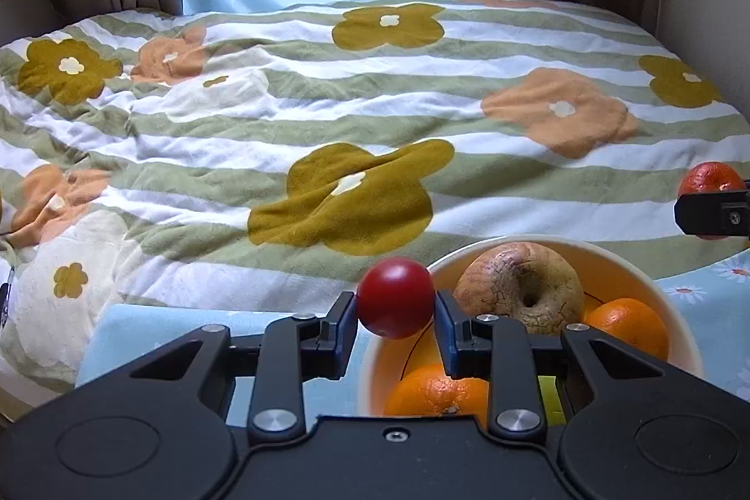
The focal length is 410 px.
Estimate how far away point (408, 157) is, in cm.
59.5
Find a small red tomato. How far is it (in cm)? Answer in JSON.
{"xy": [395, 295], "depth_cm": 14.2}
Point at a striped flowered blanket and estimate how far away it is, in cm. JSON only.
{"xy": [143, 157], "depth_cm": 69.6}
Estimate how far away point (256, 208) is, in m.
0.585
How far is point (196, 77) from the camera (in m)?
0.853
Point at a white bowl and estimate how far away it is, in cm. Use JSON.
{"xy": [607, 277], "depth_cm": 23.9}
